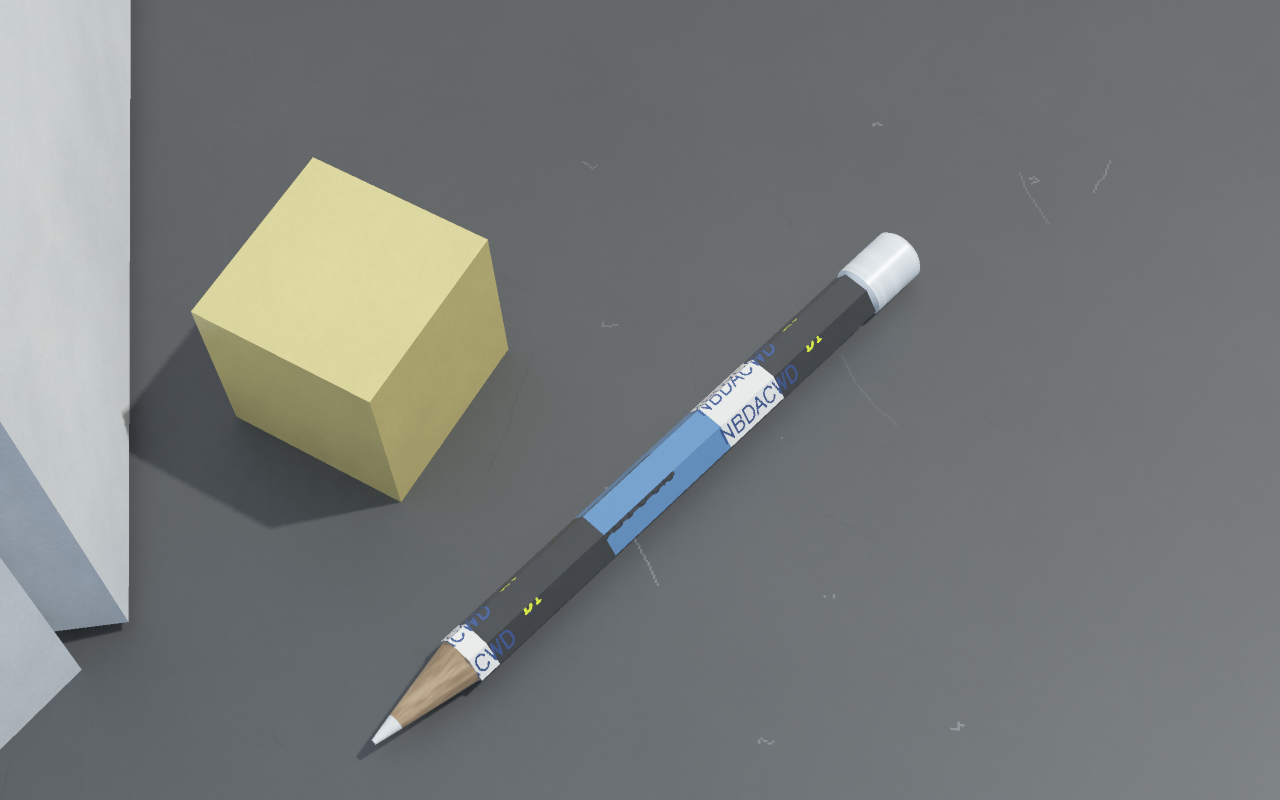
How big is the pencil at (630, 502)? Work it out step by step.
Physical size ≈ 13.8 cm
Edge pixels: (373, 742), (909, 245)
Apparent size = √((909 - 373)² + (742 - 245)²) = 731 px
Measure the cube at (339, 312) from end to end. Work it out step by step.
Physical size ≈ 5.3 cm
Edge pixels: (243, 245), (469, 403)
Apparent size = √((469 - 243)² + (403 - 245)²) = 276 px
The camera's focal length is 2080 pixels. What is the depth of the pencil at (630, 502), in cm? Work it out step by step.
Depth = focal length · physical size / apparent size = 2080 · 13.8 / 731 = 39.3 cm
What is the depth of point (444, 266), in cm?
36.8
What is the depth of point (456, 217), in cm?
42.0
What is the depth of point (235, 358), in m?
0.373
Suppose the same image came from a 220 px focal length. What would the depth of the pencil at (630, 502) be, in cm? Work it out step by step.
Depth = focal length · physical size / apparent size = 220 · 13.8 / 731 = 4.2 cm
